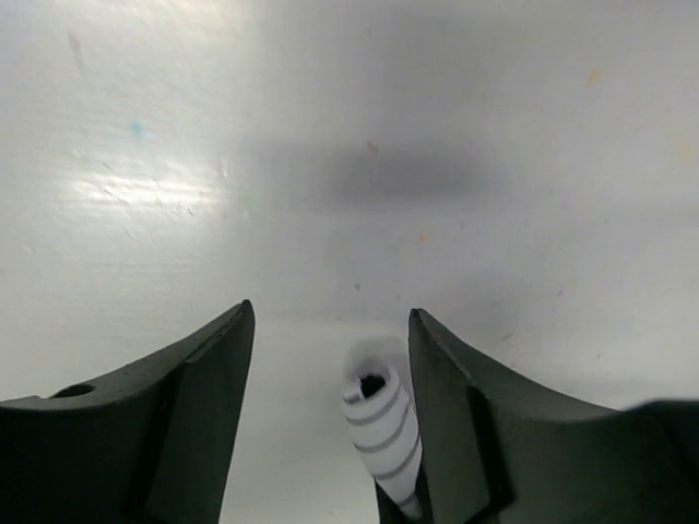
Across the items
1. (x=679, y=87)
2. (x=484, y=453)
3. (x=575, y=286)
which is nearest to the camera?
(x=484, y=453)

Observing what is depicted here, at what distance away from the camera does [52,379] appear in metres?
0.239

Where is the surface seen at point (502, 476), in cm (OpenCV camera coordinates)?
(2.2, 3.1, 6.1)

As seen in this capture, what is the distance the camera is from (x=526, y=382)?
0.276 feet

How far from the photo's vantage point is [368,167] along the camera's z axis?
202 mm

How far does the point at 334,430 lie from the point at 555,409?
0.242 m

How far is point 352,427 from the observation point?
0.235m

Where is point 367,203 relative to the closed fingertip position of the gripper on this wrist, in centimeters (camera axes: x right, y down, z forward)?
(1.6, -4.8, 6.1)

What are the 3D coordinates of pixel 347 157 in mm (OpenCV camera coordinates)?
(0, -50, 198)

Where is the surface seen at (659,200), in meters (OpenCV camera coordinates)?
(0.169, -0.035, 0.229)

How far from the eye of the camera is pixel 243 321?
136 mm

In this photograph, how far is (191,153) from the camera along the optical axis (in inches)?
7.44

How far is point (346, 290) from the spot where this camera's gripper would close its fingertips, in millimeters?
84

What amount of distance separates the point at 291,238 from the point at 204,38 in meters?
0.094

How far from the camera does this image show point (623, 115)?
0.668 feet

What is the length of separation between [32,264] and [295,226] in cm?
12.9

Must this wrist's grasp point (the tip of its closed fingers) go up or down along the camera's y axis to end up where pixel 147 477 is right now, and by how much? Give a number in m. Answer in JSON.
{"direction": "down", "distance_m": 0.020}

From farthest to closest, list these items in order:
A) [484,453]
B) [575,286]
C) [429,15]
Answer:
[575,286]
[429,15]
[484,453]

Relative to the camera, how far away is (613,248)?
241mm

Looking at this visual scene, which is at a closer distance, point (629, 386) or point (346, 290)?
point (346, 290)

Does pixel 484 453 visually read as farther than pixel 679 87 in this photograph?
No

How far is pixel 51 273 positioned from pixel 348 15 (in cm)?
18.4

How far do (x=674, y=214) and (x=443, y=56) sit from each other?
16.2cm

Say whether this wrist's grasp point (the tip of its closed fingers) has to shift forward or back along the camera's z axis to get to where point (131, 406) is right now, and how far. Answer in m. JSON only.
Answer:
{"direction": "back", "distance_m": 0.081}

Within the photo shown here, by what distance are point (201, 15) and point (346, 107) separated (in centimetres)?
6.7

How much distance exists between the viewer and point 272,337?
24.2cm
